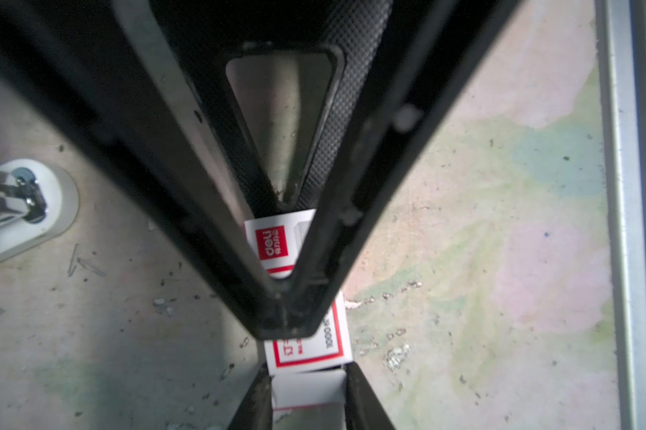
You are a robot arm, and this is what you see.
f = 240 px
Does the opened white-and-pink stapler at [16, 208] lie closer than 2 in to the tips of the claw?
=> nope
